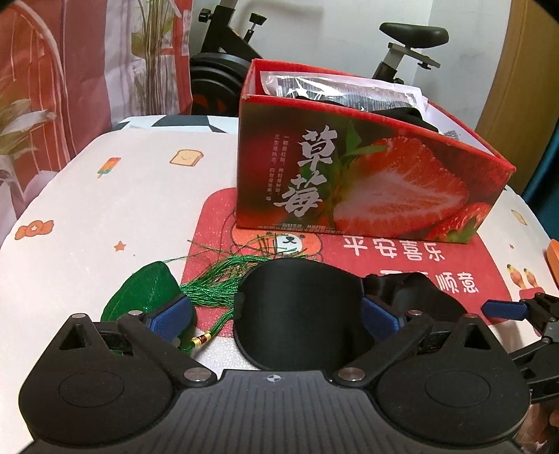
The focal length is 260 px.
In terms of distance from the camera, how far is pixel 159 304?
0.13 metres

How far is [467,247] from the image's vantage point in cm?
27.6

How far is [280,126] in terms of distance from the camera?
0.17 metres

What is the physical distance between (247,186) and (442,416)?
20.1cm

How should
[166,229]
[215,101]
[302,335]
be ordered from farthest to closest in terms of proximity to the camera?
[215,101]
[166,229]
[302,335]

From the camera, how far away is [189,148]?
13.62 inches

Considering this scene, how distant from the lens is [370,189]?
0.22m

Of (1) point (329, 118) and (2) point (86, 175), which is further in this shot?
(2) point (86, 175)

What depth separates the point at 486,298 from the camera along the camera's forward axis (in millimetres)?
220

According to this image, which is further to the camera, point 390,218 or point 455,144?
point 390,218

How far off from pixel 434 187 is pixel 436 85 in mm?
890

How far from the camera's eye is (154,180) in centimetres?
28.5

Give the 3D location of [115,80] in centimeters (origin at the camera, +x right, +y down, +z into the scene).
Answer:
(-29.5, -28.5, 35.1)

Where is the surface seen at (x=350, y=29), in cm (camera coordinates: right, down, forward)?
(31.1, -84.7, 79.7)

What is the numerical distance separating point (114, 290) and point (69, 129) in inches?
11.37

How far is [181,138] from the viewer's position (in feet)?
1.21

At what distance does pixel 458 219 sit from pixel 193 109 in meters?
0.87

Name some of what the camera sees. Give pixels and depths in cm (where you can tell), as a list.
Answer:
- red strawberry box (367, 182): 21.0 cm
- white patterned tablecloth (105, 210): 24.0 cm
- black sleep mask (300, 311)
- exercise bike (402, 45)
- tassel (150, 297): 13.1 cm
